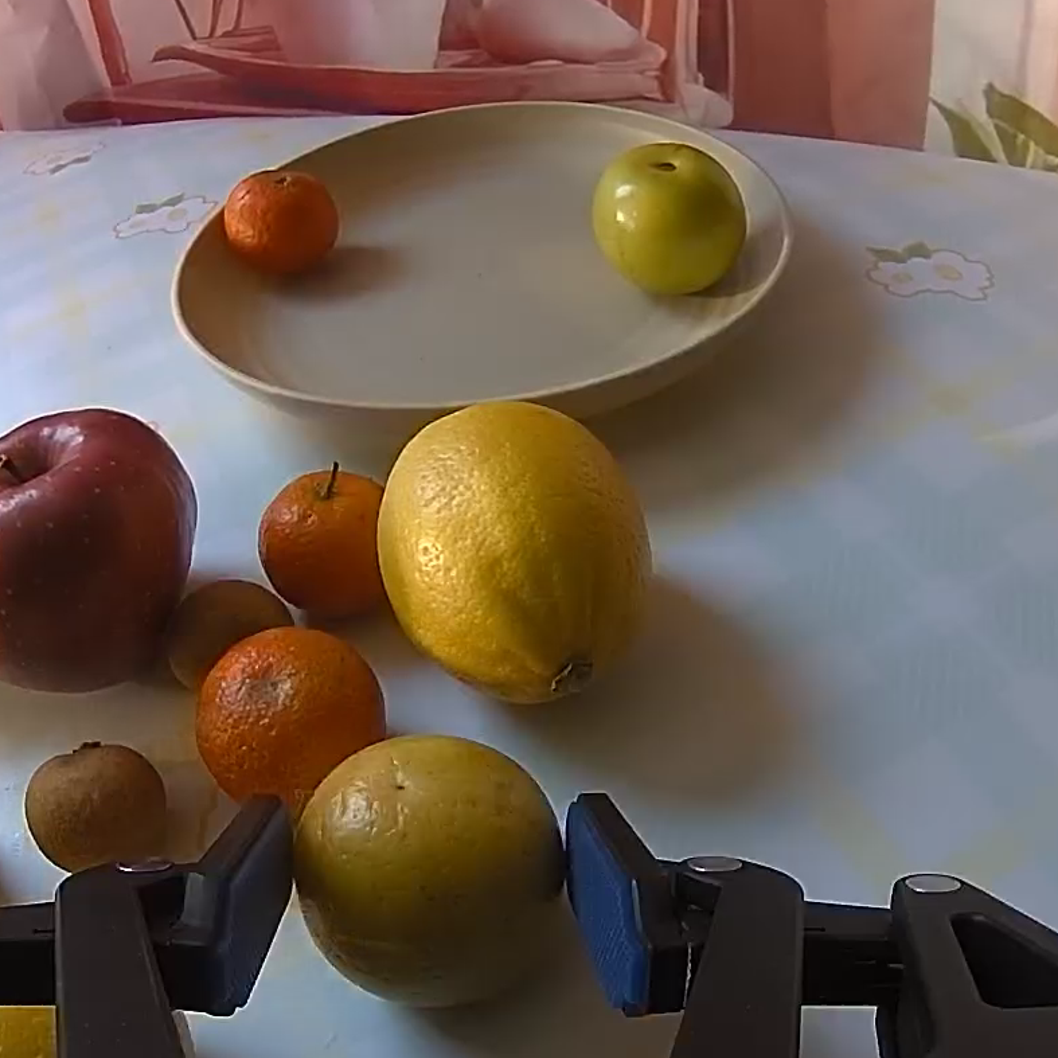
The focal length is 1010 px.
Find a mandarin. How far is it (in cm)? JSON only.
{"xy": [278, 219], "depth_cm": 31.8}
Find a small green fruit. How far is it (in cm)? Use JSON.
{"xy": [668, 215], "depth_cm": 27.0}
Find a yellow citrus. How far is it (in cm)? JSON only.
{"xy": [428, 863], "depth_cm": 12.8}
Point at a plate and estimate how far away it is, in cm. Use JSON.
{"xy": [476, 347], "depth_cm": 29.3}
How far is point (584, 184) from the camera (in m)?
0.348
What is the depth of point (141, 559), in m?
0.206
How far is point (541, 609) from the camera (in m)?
0.179
